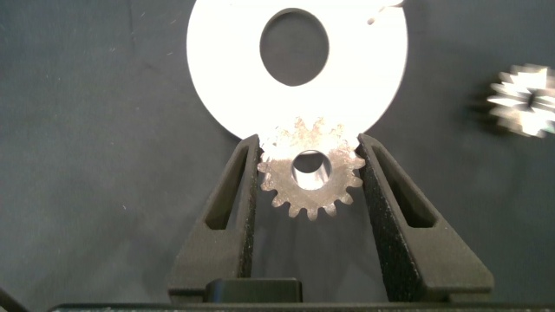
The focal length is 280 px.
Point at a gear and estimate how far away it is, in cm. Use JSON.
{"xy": [310, 190], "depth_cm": 11.2}
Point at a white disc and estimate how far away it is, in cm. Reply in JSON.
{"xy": [348, 95], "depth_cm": 18.4}
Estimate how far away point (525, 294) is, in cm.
20.0
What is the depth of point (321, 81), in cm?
18.4
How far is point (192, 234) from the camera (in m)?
0.074
